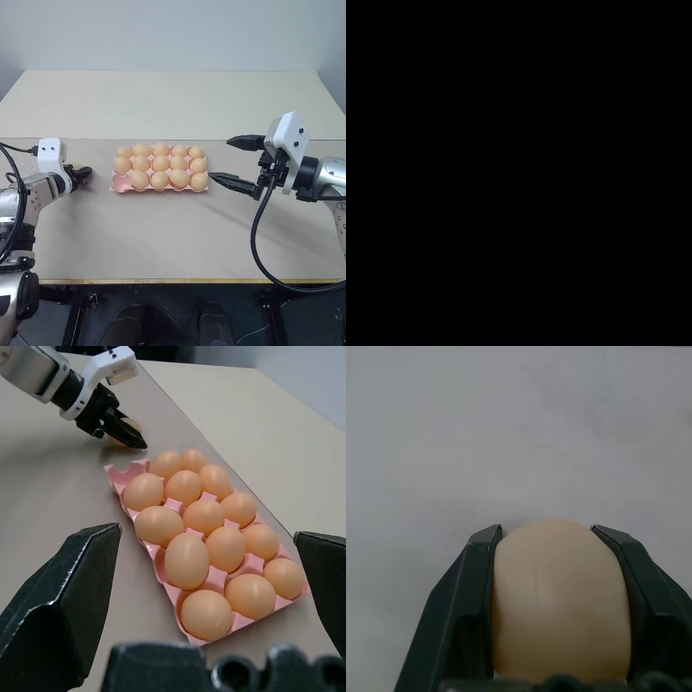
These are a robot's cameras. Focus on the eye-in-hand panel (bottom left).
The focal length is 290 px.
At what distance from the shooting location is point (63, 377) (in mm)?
339

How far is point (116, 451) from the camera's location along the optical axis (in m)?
0.421

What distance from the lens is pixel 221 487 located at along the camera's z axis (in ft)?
1.095

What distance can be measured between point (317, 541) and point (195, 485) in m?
0.243

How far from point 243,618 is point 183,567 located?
0.213ft

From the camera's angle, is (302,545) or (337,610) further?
(302,545)

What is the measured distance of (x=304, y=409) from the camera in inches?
27.99

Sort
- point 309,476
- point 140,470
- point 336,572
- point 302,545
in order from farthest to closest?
1. point 309,476
2. point 140,470
3. point 302,545
4. point 336,572

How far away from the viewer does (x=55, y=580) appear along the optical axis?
6.3 cm

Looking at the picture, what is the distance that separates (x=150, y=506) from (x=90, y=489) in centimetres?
9.7

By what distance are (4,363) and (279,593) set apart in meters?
0.362

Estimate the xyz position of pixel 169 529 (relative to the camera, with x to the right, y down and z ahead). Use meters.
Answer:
(-0.003, 0.010, 0.267)

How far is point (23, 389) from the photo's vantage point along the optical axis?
336 millimetres

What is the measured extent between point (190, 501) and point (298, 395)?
570 mm

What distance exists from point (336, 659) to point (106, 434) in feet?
1.463

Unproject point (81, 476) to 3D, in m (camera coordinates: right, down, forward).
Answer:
(-0.116, -0.054, 0.369)

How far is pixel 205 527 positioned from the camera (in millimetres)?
284

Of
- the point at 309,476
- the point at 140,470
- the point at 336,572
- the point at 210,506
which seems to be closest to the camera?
the point at 336,572

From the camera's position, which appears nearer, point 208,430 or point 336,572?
point 336,572

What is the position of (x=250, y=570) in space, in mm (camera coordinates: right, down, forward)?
(73, 49, 266)

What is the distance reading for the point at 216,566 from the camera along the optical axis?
0.864 feet

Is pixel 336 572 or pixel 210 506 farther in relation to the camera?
pixel 210 506

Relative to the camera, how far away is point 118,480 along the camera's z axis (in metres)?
0.356
